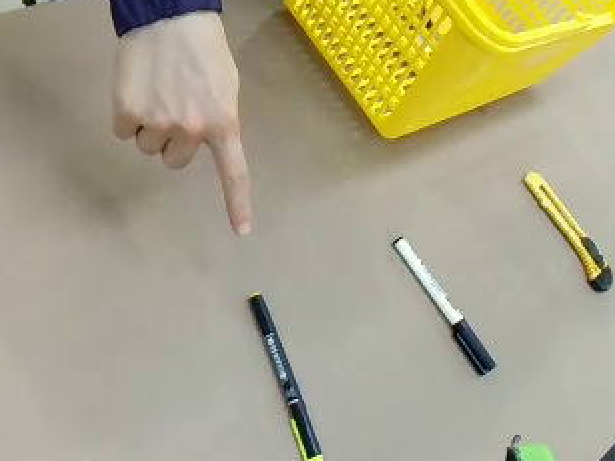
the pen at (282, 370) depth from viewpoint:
513 millimetres
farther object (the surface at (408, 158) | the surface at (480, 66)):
The surface at (408, 158)
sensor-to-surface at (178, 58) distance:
453 millimetres
